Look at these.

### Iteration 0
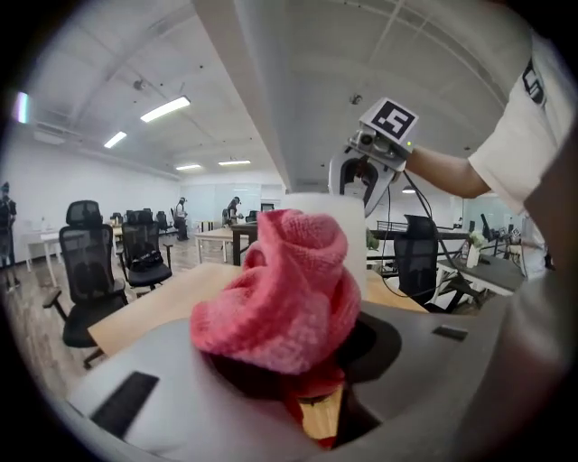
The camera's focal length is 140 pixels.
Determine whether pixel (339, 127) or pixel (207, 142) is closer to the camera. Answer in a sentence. Pixel (339, 127) is closest.
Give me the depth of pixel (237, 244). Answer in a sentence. That's 3 feet.
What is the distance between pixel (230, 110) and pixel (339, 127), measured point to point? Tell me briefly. Around 9 feet.

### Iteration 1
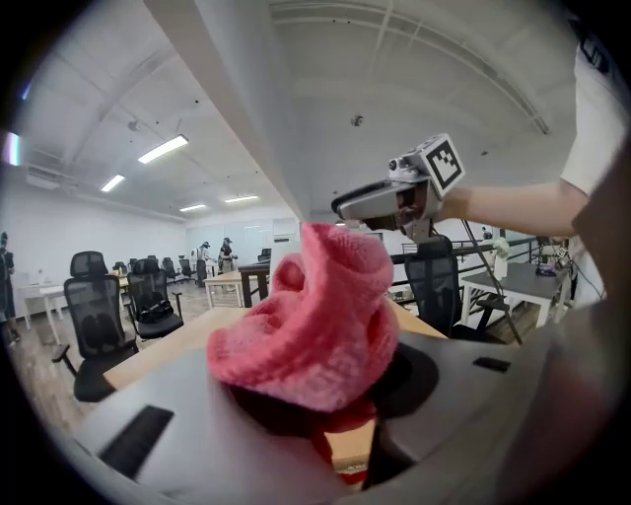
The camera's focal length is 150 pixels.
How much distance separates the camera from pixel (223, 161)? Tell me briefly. 10 feet, roughly.
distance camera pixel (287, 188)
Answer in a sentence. The depth is 8 feet.
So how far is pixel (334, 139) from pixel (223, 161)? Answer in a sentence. They're about 9 feet apart.
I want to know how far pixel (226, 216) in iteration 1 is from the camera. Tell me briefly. 16 feet, roughly.
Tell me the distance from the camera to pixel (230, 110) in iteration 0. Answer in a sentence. I'd say 8 feet.
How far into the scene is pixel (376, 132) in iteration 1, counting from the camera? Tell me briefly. Looks like 8 feet.
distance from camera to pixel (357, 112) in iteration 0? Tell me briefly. Around 7 feet.
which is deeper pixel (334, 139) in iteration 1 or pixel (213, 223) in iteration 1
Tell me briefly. pixel (213, 223) in iteration 1
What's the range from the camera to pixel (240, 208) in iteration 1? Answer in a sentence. The depth is 17 feet.
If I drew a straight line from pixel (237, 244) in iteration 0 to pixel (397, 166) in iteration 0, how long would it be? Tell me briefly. About 4 feet, straight-line.
